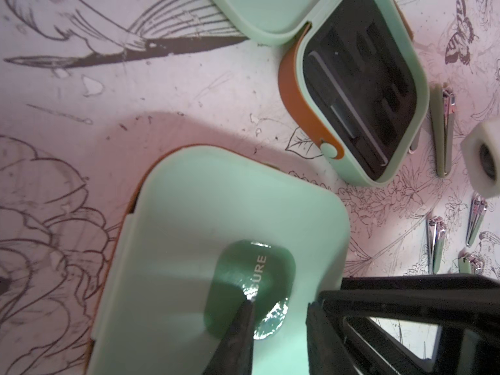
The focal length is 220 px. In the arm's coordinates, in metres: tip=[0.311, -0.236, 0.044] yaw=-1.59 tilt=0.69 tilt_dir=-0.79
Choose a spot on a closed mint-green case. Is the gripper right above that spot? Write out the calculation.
Closed mint-green case: at (217, 218)
Going straight down, the gripper lands at: (273, 306)
Gap right in the picture ≈ -0.027 m
Gap up in the picture ≈ 0.040 m
Picture right, in the arm's axes = (cos(yaw), sin(yaw)) = (cos(-1.59), sin(-1.59)) = (-0.019, -1.000)
Picture up, in the arm's axes = (-sin(yaw), cos(yaw)) = (1.000, -0.019)
Move = gap right * picture right + gap up * picture up = -0.027 * (-0.019, -1.000) + 0.040 * (1.000, -0.019) = (0.041, 0.026) m
Goal = tip + move = (0.311, -0.236) + (0.041, 0.026) = (0.352, -0.210) m
Length of the move = sqrt(0.041^2 + 0.026^2) = 0.049 m
Lined up (within 0.02 m)? 0.049 >= 0.02, so no
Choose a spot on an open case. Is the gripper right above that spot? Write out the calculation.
Open case: at (358, 94)
Going straight down, the gripper lands at: (273, 306)
Gap right in the picture ≈ 0.068 m
Gap up in the picture ≈ 0.110 m
Picture right, in the arm's axes = (cos(yaw), sin(yaw)) = (cos(-1.59), sin(-1.59)) = (-0.019, -1.000)
Picture up, in the arm's axes = (-sin(yaw), cos(yaw)) = (1.000, -0.019)
Move = gap right * picture right + gap up * picture up = 0.068 * (-0.019, -1.000) + 0.110 * (1.000, -0.019) = (0.109, -0.070) m
Goal = tip + move = (0.311, -0.236) + (0.109, -0.070) = (0.420, -0.306) m
Length of the move = sqrt(0.109^2 + (-0.070)^2) = 0.130 m
Lined up (within 0.02 m)? 0.130 >= 0.02, so no
